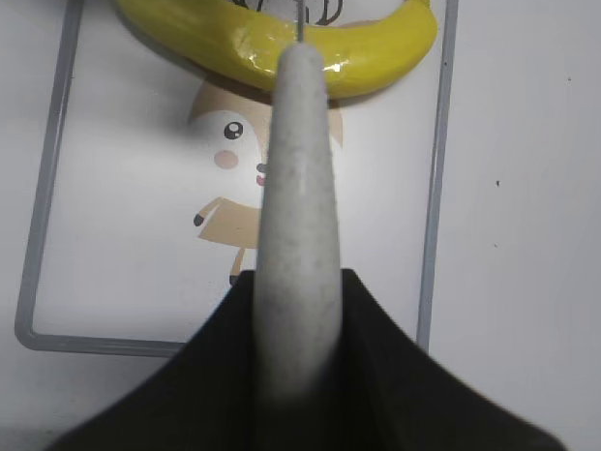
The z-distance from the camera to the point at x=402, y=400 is 6.8 cm.
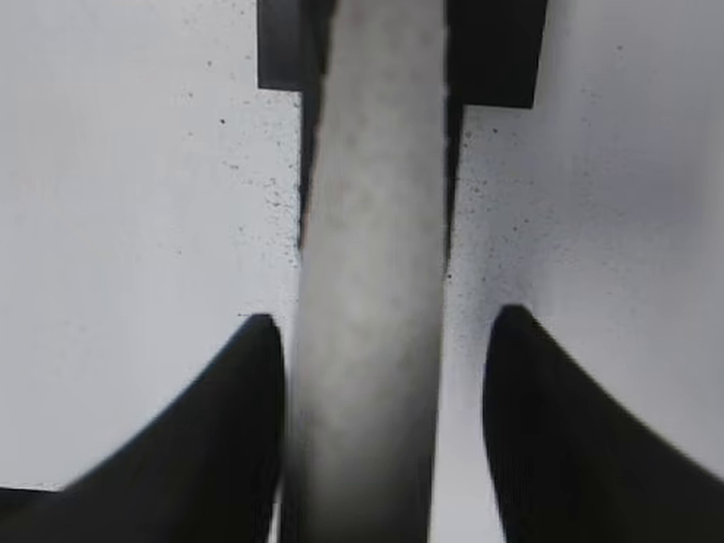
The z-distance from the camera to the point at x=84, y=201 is 23.0 cm.
